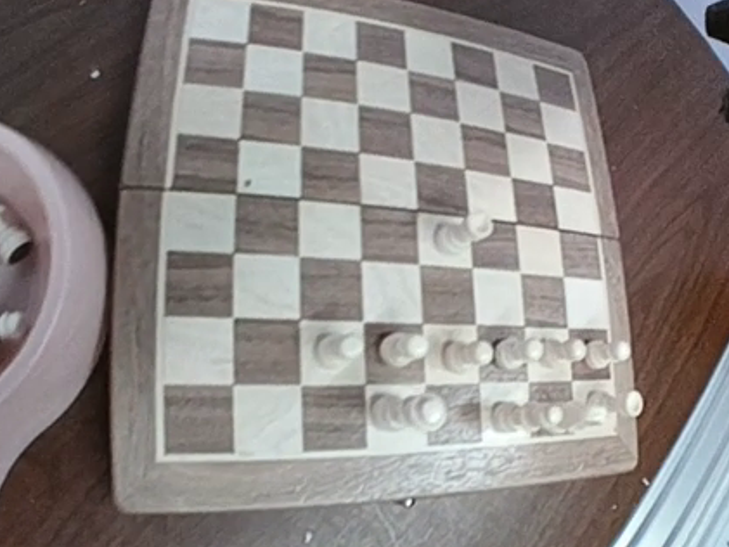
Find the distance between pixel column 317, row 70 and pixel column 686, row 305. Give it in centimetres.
30.9
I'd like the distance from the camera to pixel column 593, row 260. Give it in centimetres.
33.3
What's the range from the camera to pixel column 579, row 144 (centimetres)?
35.5
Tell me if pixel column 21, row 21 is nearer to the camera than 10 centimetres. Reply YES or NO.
NO
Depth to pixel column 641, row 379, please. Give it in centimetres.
35.8
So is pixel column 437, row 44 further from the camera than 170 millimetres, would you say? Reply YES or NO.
YES
